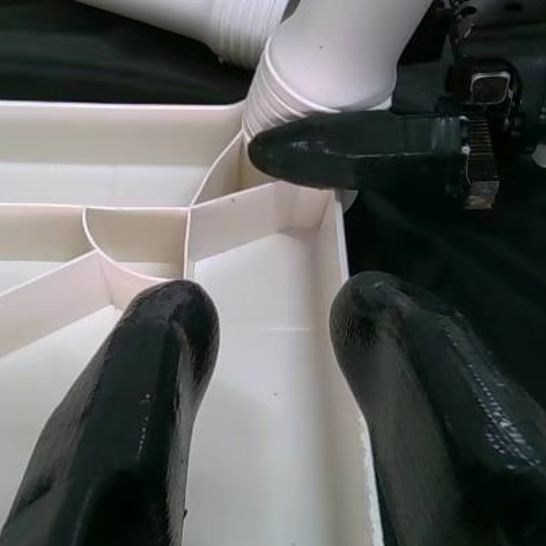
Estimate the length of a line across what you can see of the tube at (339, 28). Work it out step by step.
Actual size ≈ 3.4 cm
Opposite edges: (297, 7), (398, 57)
Size in the image = √((398 - 297)² + (57 - 7)²) = 113 px
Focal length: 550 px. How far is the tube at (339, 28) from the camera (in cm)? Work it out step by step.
Distance from the camera = focal length · actual size / size in the image = 550 · 3.4 / 113 = 16.5 cm
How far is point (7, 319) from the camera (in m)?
0.189
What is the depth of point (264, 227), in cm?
21.6
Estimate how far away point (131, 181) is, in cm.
22.4
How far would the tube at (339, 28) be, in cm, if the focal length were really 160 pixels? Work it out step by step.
Distance from the camera = focal length · actual size / size in the image = 160 · 3.4 / 113 = 4.8 cm
